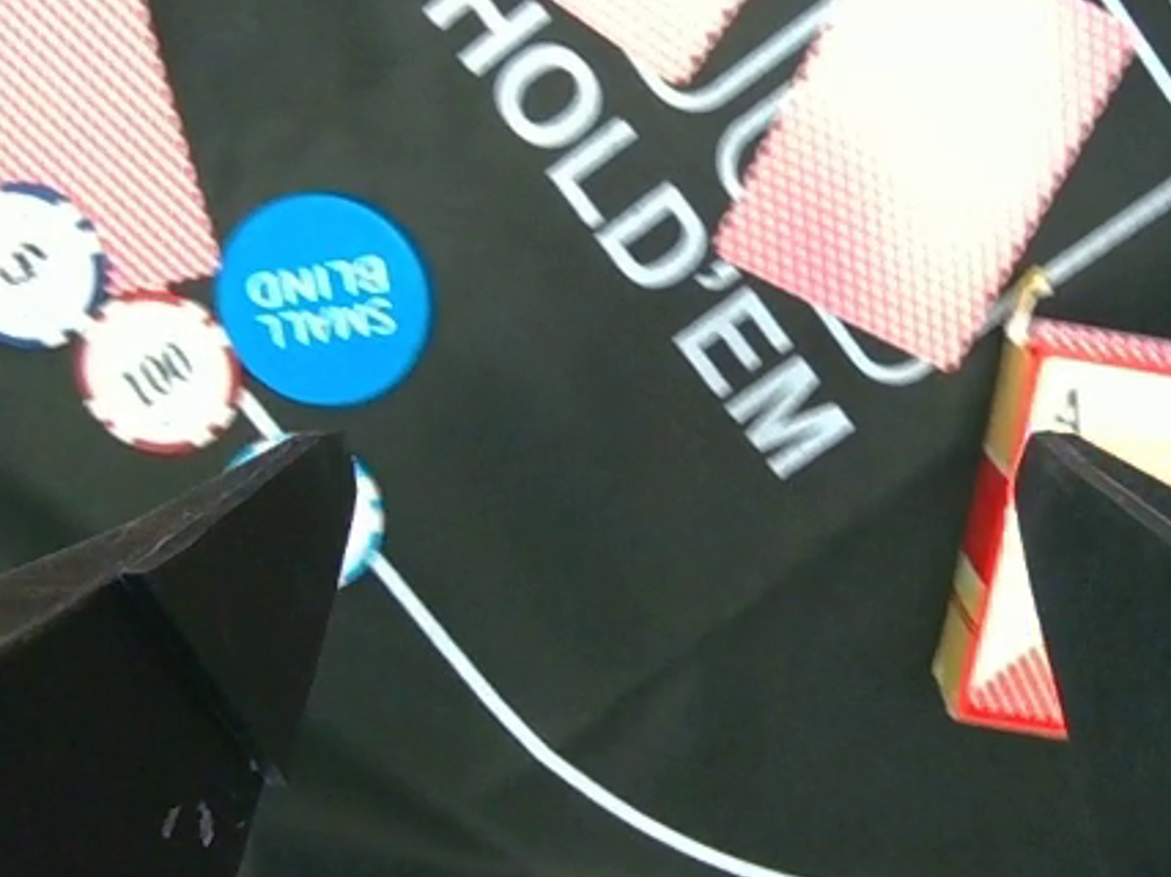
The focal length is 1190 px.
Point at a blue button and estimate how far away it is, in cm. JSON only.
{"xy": [322, 300], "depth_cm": 27.8}
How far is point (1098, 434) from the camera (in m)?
0.260
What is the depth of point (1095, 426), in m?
0.260
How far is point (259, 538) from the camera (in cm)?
12.2
